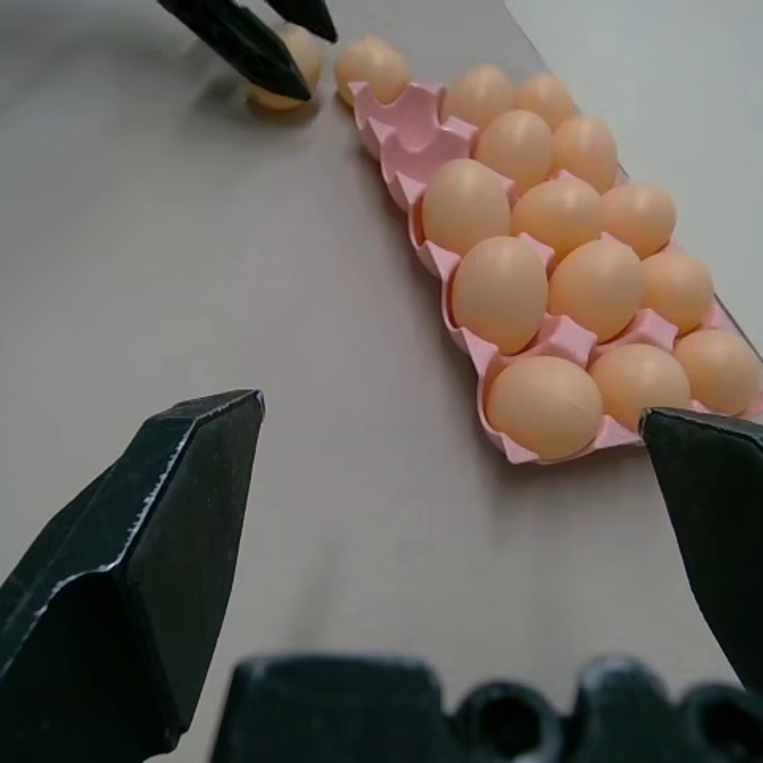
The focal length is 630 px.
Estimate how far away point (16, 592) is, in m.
0.055
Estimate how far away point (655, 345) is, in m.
0.266
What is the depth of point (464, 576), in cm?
21.1
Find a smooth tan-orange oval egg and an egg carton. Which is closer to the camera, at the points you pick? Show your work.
Smooth tan-orange oval egg: pixel (541, 401), depth ≈ 22.1 cm
Egg carton: pixel (404, 134), depth ≈ 34.1 cm
Depths: 22.1 < 34.1
Answer: smooth tan-orange oval egg
